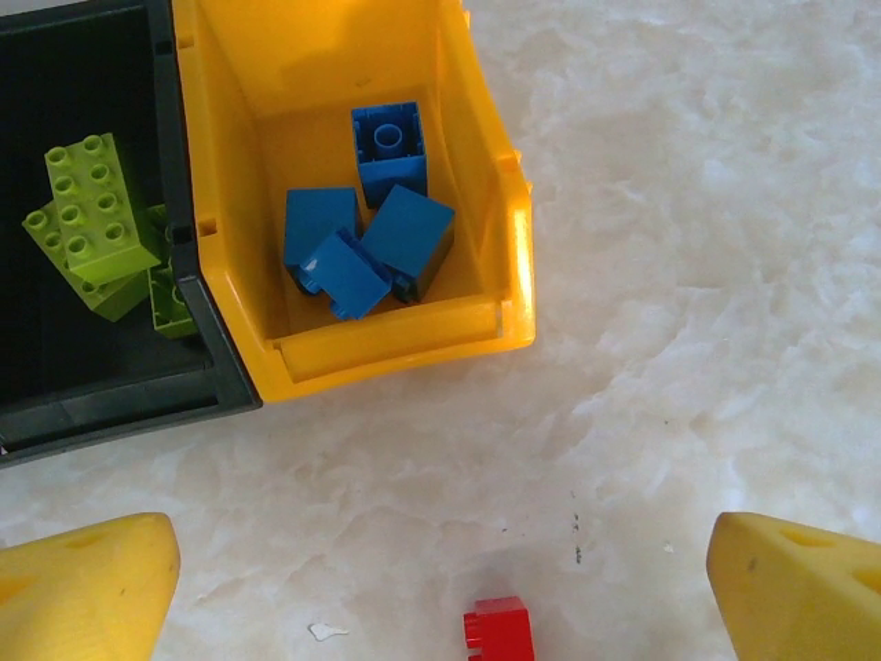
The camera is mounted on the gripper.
left or right for the yellow-orange bin located at (277, 72)
[a] right [b] left
Answer: [b] left
gripper to the black bin located at (90, 68): go left or go right?
[a] left [b] right
Answer: [a] left
Along the approach axis only, how far from the fingertips to the red lego?
[a] 65 mm [b] 97 mm
Answer: [a] 65 mm
Would the tool's pointing direction hit within 30 mm of the smooth blue studded brick located at (390, 143)?
[a] No [b] Yes
Answer: [a] No
